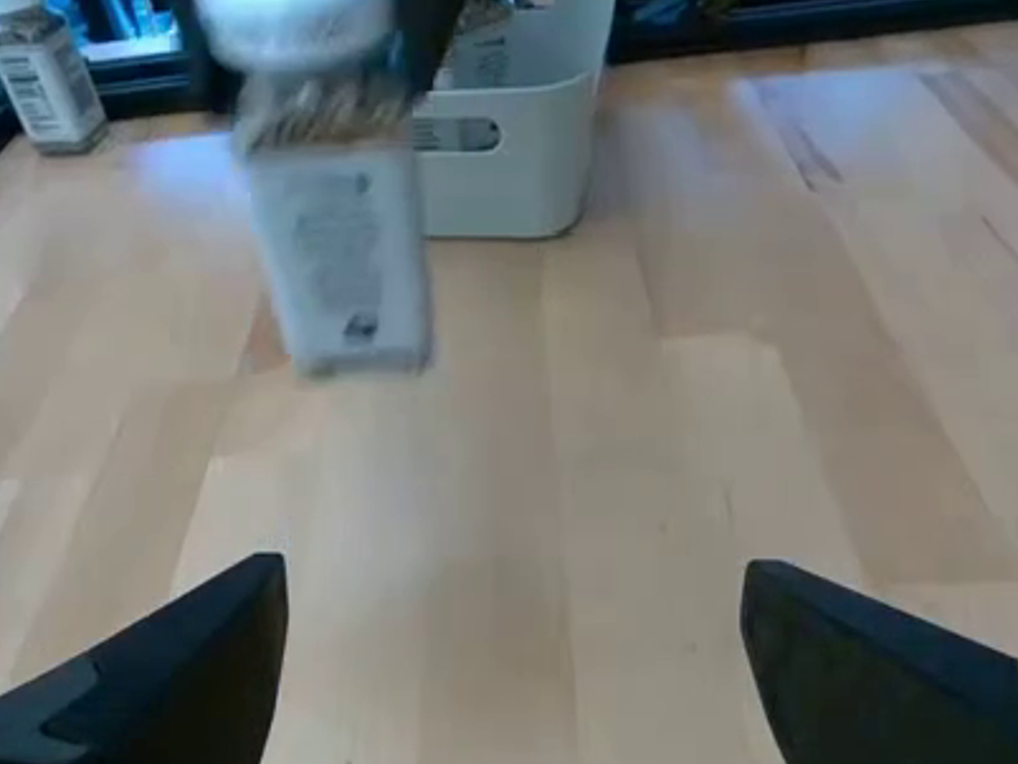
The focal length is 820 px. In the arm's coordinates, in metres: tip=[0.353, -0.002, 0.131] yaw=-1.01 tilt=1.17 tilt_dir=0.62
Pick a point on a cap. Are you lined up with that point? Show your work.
Cap: at (274, 29)
Where the gripper would land if lowered vertically: below the picture
Error right in the picture ≈ -0.035 m
Error up in the picture ≈ 0.114 m
Picture right, in the arm's axes = (cos(yaw), sin(yaw)) = (cos(-1.01), sin(-1.01)) = (0.532, -0.847)
Picture up, in the arm's axes = (-sin(yaw), cos(yaw)) = (0.847, 0.532)
Move = error right × picture right + error up × picture up = -0.035 × (0.532, -0.847) + 0.114 × (0.847, 0.532) = (0.078, 0.090) m
Target = tip + move = (0.353, -0.002) + (0.078, 0.090) = (0.431, 0.088) m
Distance to move = √(0.078² + 0.090²) = 0.119 m
Lined up (within 0.02 m)? 0.119 ≥ 0.02, so no
